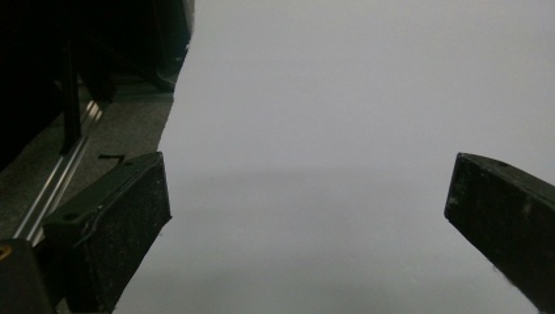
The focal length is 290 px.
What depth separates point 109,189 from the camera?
2.70 inches

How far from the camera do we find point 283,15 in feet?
1.237

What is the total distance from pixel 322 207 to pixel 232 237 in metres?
0.068

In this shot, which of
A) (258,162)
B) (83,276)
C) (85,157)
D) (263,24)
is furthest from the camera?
(85,157)

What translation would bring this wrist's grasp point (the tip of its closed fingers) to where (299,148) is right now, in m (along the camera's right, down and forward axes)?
(0.008, -0.009, 0.128)

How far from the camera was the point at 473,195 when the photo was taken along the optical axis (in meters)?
0.087

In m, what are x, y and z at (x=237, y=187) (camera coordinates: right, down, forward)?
(-0.031, 0.023, 0.219)

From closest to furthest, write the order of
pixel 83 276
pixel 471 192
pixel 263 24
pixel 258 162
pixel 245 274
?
pixel 83 276, pixel 471 192, pixel 245 274, pixel 258 162, pixel 263 24

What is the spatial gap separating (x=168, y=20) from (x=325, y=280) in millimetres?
1300

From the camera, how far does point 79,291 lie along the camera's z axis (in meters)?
0.057

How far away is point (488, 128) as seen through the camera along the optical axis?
0.246 metres

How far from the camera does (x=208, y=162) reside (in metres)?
0.232

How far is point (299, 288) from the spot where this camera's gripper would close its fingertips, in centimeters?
10.1

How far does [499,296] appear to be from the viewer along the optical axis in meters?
0.169

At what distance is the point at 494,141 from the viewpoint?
237 mm

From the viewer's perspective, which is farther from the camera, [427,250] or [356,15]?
[356,15]

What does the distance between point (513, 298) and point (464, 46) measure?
0.273 m

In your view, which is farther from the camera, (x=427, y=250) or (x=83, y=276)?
(x=427, y=250)

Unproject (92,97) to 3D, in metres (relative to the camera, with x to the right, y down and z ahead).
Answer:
(-0.760, -0.245, 1.156)

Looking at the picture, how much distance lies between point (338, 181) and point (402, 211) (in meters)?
0.050

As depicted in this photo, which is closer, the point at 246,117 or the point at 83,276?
the point at 83,276

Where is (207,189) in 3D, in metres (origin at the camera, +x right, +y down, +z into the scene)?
(-0.054, 0.024, 0.218)

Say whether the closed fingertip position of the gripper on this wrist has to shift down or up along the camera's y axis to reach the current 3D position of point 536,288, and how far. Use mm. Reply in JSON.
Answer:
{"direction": "down", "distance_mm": 30}

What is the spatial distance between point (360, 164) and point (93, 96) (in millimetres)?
1248

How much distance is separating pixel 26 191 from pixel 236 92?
1153 mm

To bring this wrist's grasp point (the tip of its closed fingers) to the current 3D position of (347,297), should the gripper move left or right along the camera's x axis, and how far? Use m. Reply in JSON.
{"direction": "right", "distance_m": 0.032}

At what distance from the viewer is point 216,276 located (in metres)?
0.180
